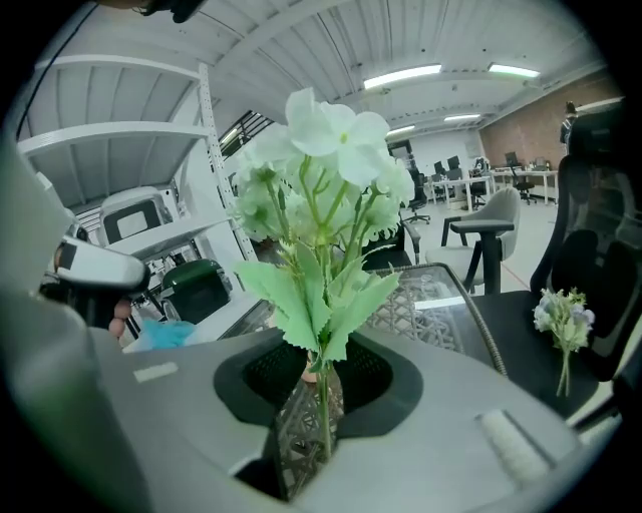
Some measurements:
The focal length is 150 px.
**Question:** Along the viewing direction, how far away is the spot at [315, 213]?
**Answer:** 90 millimeters.

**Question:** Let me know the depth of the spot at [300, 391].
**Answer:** 195 millimeters.

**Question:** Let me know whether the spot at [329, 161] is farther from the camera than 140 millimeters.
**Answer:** No.

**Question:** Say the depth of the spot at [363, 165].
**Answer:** 69 millimeters.

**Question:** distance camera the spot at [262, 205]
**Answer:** 98 millimeters.

